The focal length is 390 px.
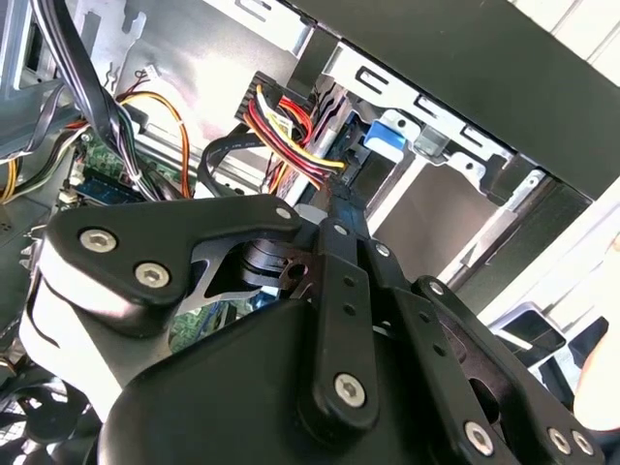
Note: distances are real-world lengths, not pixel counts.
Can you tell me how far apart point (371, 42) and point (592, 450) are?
0.409 ft

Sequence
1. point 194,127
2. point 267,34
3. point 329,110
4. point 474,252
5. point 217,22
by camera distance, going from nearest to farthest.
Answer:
point 267,34 < point 474,252 < point 329,110 < point 217,22 < point 194,127

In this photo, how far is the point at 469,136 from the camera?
0.478ft

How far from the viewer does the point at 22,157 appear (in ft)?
1.03

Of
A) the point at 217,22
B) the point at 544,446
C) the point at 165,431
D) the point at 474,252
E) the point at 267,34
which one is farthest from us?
the point at 217,22

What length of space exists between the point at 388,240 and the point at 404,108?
171 mm

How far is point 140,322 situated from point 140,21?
0.720ft

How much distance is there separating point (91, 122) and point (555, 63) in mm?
213

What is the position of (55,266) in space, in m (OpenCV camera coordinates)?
(-0.045, 0.006, 0.067)

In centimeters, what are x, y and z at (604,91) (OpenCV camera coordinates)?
(10.5, -4.9, 13.4)

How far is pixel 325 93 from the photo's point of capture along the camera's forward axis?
25.7 cm

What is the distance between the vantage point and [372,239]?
0.428 feet

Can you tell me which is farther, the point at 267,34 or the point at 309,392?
the point at 267,34

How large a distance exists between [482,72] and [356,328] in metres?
0.10

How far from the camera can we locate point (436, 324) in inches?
3.59

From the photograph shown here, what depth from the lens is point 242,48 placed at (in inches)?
11.24

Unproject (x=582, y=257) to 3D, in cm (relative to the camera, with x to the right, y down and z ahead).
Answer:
(27.2, 2.6, 37.6)

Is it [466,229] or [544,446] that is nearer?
[544,446]

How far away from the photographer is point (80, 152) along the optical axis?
301 millimetres

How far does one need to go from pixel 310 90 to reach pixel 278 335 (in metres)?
0.09

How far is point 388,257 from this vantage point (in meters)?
0.12

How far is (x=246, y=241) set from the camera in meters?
0.11

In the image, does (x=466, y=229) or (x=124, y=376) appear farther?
(x=466, y=229)
